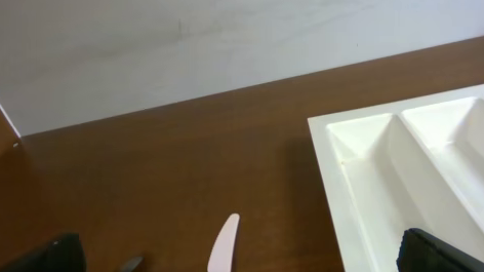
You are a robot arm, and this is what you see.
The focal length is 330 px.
the pale plastic knife at (218,268) less than 9.7 centimetres from the end effector fingertips Answer: No
Determine if the end effector, advanced 40 centimetres along its pointing direction, would still be short of the thin metal utensil at (130,266). Answer: No
Does reaching the thin metal utensil at (130,266) mean moving the hand left or right? Answer: Left
In the wrist cam, what up/down offset separates the end effector's pointing axis from the thin metal utensil at (130,266)? Answer: Down 17.8 centimetres
